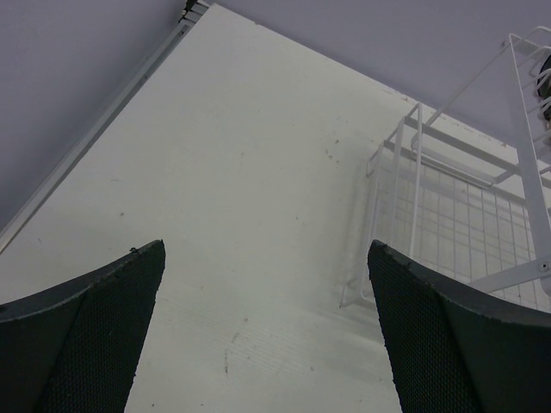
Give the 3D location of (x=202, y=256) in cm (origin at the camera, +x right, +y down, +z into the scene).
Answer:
(-9.5, 5.8, 40.6)

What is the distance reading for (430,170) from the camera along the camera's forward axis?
58.9 cm

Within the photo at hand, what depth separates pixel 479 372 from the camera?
6.9 cm

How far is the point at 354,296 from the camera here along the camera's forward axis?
43.0cm

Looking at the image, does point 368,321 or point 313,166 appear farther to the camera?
point 313,166

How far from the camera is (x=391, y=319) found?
0.375ft

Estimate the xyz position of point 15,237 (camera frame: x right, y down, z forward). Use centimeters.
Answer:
(-29.2, 3.1, 36.6)

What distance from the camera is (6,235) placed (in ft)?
1.191

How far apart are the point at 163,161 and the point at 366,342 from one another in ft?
1.156

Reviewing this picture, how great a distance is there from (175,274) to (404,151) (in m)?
0.383

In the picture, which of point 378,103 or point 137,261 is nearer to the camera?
point 137,261

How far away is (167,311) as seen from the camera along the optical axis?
1.202 feet

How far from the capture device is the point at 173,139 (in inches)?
18.64

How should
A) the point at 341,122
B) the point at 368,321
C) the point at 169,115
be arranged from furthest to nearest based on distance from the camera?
the point at 341,122
the point at 169,115
the point at 368,321

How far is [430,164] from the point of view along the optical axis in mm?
587

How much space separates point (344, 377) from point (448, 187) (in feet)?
1.235

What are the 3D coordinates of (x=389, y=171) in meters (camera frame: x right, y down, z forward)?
(0.182, -0.063, 0.561)

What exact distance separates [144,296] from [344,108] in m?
0.552

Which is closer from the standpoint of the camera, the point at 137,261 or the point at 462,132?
the point at 137,261

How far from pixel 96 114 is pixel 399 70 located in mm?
548

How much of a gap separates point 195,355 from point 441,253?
1.247 ft

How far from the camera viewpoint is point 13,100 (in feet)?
1.149

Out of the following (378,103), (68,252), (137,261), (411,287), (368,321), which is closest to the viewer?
(411,287)
